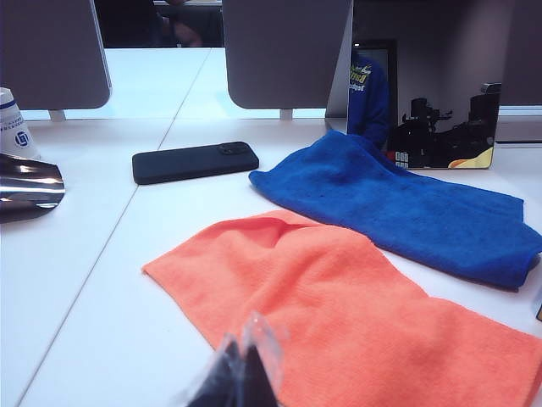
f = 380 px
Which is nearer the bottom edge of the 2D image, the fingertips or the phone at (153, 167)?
the fingertips
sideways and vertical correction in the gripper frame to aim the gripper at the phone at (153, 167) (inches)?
left: 6 inches / down: 5 inches
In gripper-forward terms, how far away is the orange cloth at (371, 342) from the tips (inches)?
roughly 4 inches
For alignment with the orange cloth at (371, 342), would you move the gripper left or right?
right
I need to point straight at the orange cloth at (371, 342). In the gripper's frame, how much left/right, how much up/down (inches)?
right: 3 inches / down: 5 inches
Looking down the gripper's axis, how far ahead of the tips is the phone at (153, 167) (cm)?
roughly 39 centimeters
